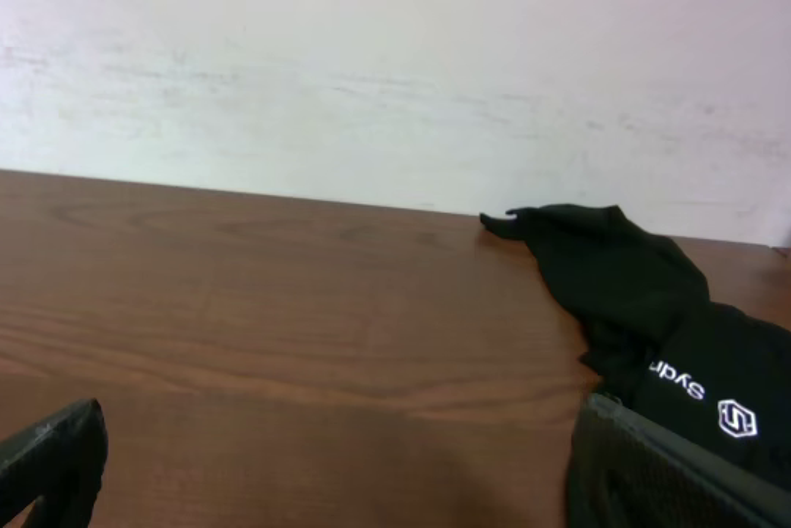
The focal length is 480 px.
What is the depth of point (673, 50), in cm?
50.2
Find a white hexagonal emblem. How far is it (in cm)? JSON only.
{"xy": [736, 420], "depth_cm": 28.0}
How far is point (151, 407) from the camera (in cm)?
30.9
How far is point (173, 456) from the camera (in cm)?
27.8
